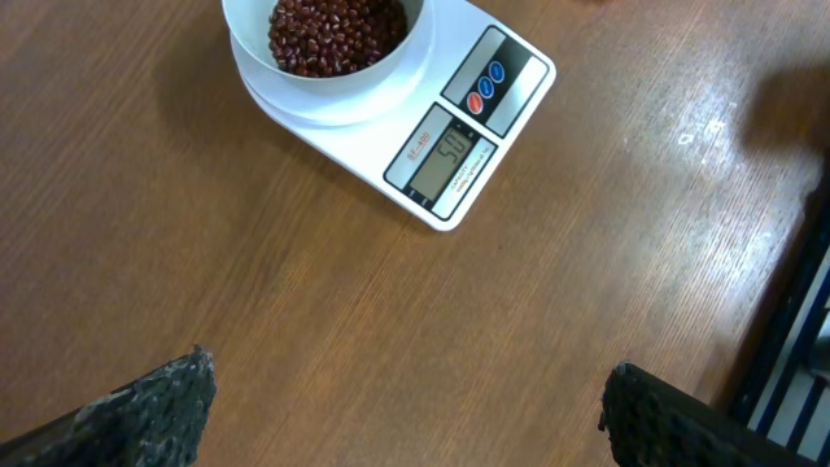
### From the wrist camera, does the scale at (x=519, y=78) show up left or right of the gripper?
right

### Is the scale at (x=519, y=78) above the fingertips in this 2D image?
yes

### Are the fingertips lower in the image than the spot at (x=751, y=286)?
yes

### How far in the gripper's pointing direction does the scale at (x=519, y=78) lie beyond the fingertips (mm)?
255

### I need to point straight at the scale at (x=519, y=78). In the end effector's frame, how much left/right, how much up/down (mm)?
76 to the right / 39 up

